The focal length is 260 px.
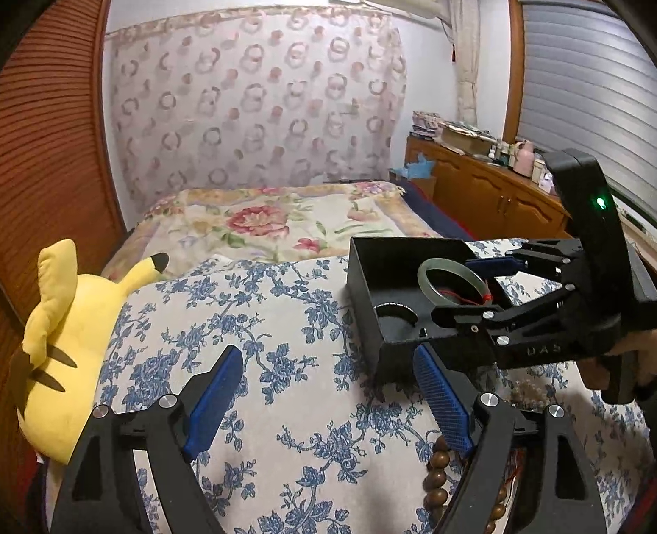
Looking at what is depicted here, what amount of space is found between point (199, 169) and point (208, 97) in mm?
566

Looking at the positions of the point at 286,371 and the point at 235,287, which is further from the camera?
the point at 235,287

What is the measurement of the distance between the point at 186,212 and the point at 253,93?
3.690 ft

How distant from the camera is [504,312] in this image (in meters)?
0.132

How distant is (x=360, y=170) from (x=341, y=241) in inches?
55.40

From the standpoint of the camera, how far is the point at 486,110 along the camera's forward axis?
1.535 metres

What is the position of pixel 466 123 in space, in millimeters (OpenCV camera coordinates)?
(1110, -1177, 1659)

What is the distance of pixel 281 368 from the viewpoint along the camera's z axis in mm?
195

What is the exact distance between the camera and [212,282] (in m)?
0.276

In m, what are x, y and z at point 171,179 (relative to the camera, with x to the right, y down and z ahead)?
(-1.200, -0.687, 1.666)

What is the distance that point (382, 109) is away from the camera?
5.935 feet

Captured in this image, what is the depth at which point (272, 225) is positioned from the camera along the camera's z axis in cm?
99.7

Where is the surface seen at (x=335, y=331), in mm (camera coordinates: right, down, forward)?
(7, 58, 229)

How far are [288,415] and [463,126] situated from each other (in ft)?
6.540

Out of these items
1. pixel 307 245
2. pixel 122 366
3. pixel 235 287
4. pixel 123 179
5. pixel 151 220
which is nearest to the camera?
pixel 122 366

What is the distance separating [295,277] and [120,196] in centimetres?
211.5

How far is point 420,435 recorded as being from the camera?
14.9 cm

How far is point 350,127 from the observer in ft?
6.095

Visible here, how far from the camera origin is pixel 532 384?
171 mm

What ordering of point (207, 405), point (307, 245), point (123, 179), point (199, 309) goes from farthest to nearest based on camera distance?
1. point (123, 179)
2. point (307, 245)
3. point (199, 309)
4. point (207, 405)

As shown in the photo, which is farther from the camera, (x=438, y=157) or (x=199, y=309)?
(x=438, y=157)

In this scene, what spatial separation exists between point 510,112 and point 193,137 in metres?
2.346

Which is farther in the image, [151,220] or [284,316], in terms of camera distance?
[151,220]
